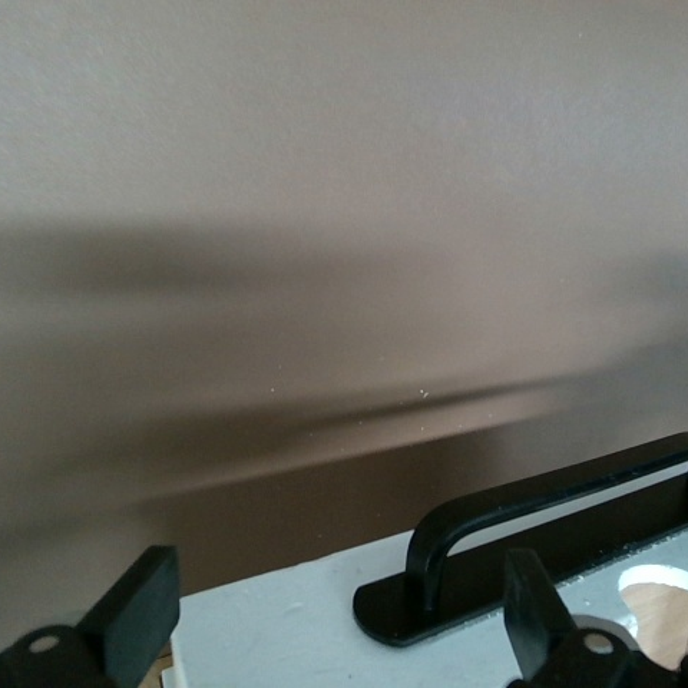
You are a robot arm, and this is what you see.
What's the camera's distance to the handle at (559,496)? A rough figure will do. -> ~9 in
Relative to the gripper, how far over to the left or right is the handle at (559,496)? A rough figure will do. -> 3 in to the right
